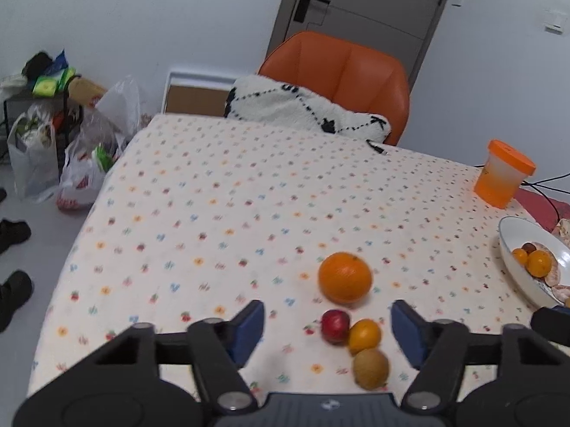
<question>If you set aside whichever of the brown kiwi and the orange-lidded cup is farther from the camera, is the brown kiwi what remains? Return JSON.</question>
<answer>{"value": "yes"}</answer>
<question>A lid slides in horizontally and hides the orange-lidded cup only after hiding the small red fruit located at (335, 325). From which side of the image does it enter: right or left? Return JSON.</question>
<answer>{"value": "left"}</answer>
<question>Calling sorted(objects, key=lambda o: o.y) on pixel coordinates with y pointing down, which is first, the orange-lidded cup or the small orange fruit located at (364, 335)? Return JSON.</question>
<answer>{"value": "the orange-lidded cup"}</answer>
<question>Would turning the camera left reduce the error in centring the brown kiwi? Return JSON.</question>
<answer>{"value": "no"}</answer>
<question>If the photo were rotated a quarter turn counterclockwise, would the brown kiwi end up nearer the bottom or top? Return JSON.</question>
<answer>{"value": "top"}</answer>
